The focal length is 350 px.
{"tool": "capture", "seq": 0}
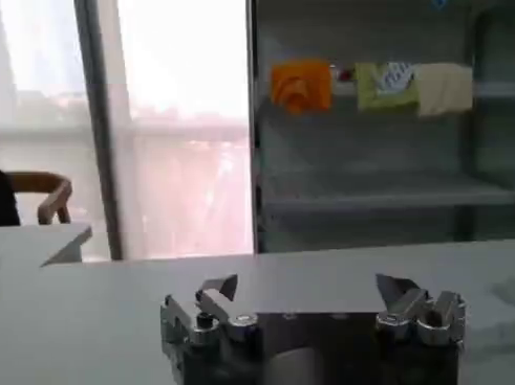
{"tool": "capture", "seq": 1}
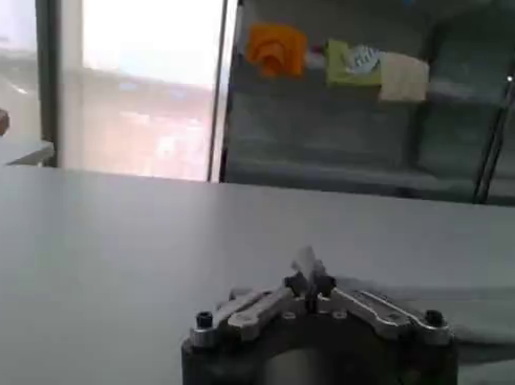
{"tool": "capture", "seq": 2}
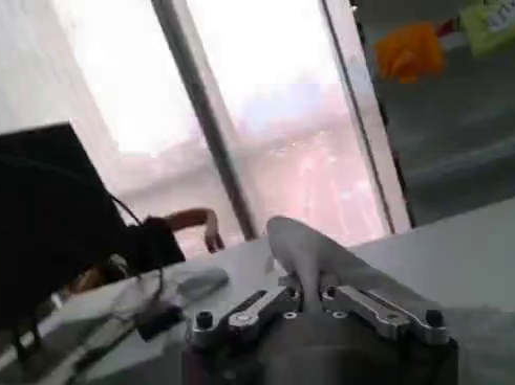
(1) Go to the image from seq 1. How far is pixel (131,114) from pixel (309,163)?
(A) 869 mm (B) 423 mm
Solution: A
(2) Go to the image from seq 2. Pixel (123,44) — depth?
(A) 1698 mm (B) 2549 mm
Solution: A
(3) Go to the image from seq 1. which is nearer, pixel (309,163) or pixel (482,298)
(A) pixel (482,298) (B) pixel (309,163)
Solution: A
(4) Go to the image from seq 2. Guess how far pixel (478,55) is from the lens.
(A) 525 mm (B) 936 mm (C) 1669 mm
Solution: B
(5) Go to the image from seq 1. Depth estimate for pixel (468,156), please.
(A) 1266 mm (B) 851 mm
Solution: A
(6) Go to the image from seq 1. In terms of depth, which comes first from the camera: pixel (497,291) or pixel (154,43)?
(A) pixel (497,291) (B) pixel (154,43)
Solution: A
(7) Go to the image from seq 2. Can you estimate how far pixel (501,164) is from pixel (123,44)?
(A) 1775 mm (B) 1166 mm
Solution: A
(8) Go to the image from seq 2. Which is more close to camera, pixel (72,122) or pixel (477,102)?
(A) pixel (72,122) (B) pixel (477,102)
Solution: B
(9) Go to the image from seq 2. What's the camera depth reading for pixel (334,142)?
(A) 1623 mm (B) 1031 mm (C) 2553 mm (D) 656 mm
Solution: A
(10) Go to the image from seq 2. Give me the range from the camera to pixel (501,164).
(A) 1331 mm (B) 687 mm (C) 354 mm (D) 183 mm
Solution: A
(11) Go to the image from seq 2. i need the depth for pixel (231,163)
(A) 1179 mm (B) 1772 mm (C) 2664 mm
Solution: B
